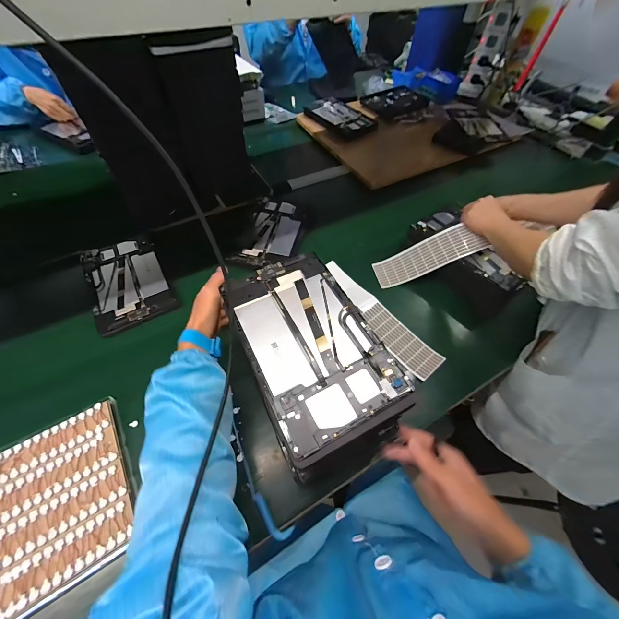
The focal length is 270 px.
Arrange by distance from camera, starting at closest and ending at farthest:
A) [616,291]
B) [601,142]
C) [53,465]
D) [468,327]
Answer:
1. [616,291]
2. [53,465]
3. [468,327]
4. [601,142]

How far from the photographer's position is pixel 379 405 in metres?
0.292

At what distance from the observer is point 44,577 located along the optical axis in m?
0.329

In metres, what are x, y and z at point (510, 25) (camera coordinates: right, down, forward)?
(0.808, -1.143, 1.094)

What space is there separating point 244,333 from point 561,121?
5.182 feet

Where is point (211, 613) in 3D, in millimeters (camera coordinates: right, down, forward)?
(-67, 208, 186)

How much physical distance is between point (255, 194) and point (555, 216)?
0.702m

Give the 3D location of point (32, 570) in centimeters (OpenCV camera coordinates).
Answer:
(-33.8, 31.9, 33.2)

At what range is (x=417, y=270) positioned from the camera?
1.988 feet

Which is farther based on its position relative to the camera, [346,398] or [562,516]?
[562,516]

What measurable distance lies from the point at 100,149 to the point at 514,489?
169.9 cm

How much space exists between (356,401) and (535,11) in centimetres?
154.4

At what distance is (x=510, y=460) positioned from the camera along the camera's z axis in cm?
68.7

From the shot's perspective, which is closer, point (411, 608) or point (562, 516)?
point (411, 608)

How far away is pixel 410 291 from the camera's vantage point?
2.041 feet

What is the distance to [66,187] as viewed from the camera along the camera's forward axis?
0.850 metres

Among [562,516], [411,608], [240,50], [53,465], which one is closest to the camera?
[411,608]

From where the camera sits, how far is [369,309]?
575 mm

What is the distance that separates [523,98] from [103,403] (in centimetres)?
181.9

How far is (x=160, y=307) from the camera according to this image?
0.560 m

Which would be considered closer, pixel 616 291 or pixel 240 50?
pixel 616 291

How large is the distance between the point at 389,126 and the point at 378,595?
1293 millimetres

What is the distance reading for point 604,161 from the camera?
36.77 inches
